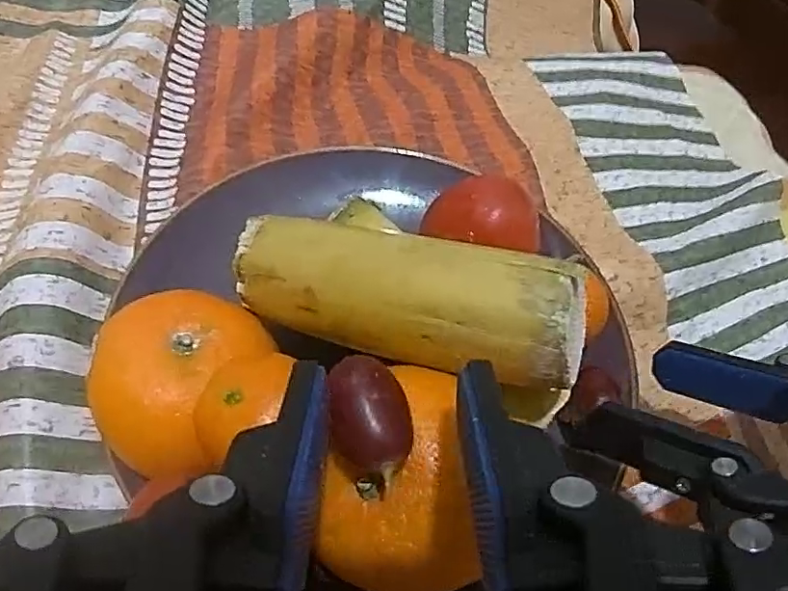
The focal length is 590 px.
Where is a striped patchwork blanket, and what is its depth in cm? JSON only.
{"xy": [97, 26], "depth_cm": 32.4}
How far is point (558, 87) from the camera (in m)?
0.337
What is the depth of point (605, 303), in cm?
20.6
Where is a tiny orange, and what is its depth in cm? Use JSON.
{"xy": [242, 396], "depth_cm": 13.1}
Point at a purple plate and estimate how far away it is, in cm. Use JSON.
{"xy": [189, 253], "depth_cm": 21.8}
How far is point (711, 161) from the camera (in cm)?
33.3
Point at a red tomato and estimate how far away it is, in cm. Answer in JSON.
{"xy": [478, 209], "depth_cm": 21.1}
